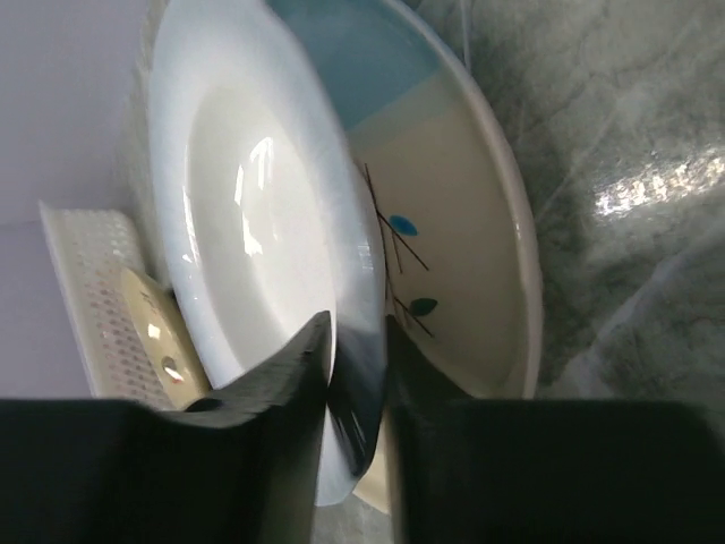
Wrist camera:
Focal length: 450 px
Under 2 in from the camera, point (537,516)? yes
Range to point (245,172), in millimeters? I'd say 196 mm.
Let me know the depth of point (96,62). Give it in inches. It's about 15.6 in away.
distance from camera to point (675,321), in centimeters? 9.3 cm, roughly.
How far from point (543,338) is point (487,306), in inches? They're about 0.7 in apart.
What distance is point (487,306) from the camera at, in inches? About 4.9 in.
